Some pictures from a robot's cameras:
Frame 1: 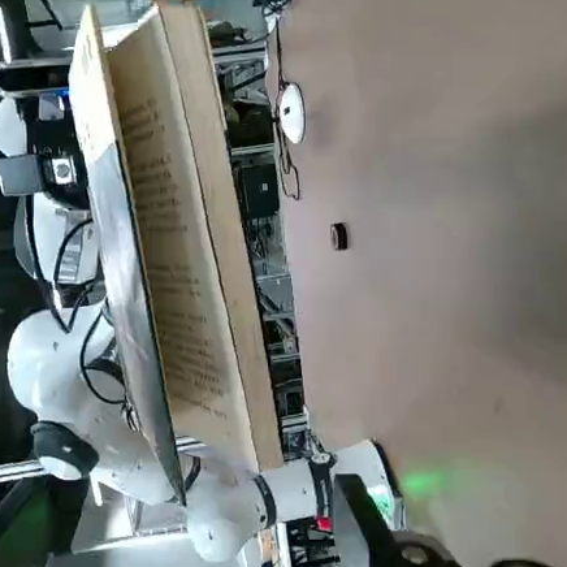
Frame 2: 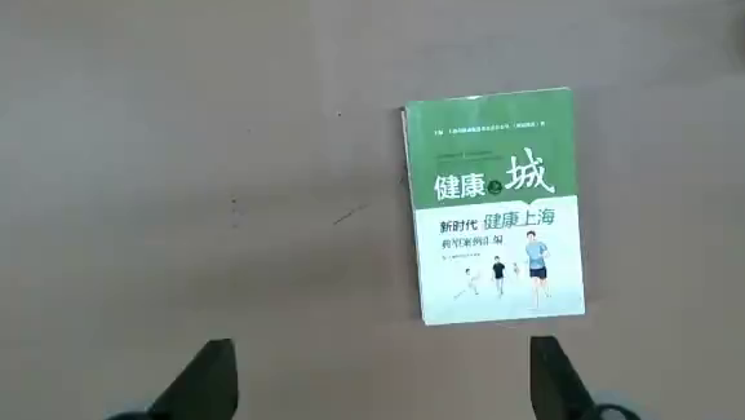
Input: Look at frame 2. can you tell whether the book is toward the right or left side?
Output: right
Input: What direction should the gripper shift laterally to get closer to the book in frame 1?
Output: left
